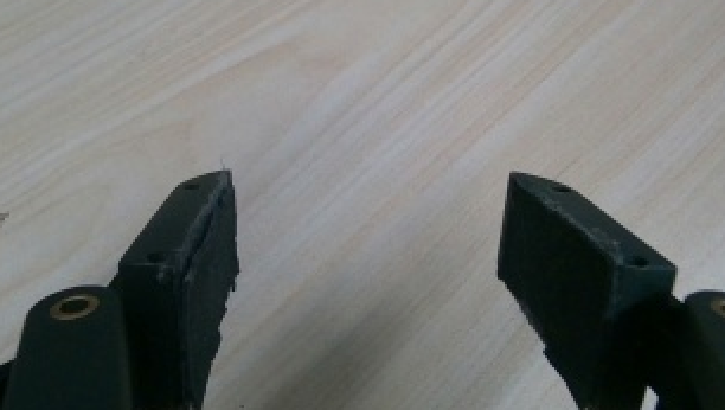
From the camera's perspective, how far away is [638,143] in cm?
17.0

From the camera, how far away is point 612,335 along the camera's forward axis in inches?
3.00

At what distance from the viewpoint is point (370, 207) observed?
15.2cm

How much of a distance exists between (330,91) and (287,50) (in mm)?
22

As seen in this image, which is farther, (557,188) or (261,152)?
(261,152)

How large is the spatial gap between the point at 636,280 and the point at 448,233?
0.079m

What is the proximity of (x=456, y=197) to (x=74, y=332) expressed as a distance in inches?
4.54

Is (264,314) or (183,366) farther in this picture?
(264,314)

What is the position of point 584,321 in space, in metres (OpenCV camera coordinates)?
(0.033, 0.017, 0.081)

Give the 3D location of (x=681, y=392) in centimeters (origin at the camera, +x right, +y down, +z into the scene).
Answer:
(4.1, 2.4, 7.0)

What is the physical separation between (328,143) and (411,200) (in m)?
0.031

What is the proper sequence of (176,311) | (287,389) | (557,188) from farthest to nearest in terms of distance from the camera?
(287,389)
(557,188)
(176,311)

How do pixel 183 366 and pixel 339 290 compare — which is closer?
pixel 183 366

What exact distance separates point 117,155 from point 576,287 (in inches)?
5.15

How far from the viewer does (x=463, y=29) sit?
18.3 centimetres

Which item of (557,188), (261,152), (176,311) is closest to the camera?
(176,311)

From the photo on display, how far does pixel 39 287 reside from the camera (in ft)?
0.439

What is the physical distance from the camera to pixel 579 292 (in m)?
0.082

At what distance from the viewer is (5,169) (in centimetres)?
14.6

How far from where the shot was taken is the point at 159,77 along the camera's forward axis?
0.538 ft

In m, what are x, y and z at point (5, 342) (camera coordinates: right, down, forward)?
(-0.092, 0.036, 0.128)

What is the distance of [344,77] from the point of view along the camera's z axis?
0.170m

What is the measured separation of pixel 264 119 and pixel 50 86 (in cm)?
7.1
